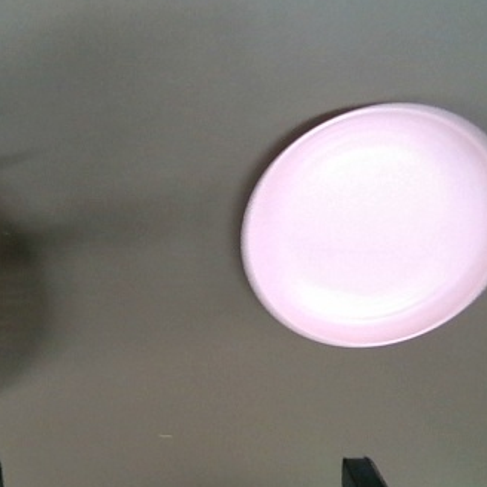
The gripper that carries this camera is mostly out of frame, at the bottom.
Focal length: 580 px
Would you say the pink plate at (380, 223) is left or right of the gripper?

Right.

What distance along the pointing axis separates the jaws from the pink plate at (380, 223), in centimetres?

28.6 centimetres.

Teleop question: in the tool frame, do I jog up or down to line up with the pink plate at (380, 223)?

Up.

